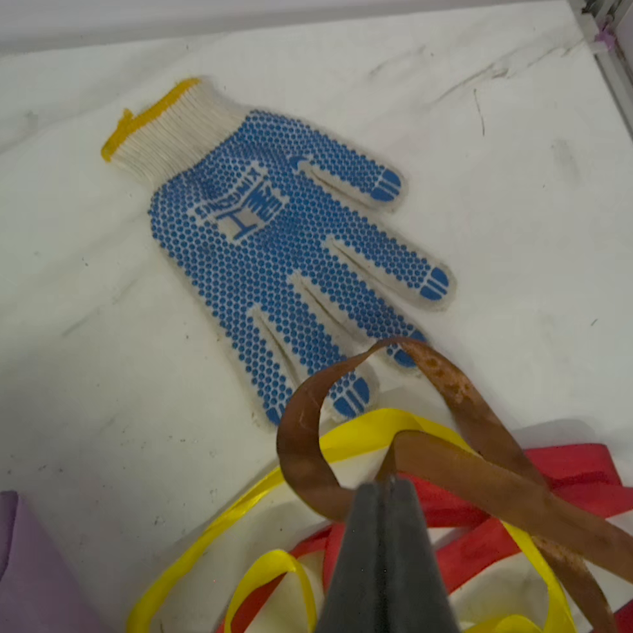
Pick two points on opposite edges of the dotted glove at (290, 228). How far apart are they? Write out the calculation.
True span ~ 19.3 cm
Edge pixels: (197, 79), (365, 347)
Span in pixels = sqrt((365 - 197)**2 + (347 - 79)**2) = 316 px
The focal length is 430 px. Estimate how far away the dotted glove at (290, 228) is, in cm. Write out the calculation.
Depth = focal length * true span / span in pixels = 430 * 19.3 / 316 = 26.3 cm
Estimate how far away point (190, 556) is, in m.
0.20
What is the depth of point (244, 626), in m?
0.19
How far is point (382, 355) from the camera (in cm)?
23.8
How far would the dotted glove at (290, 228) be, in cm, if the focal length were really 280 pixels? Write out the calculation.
Depth = focal length * true span / span in pixels = 280 * 19.3 / 316 = 17.1 cm
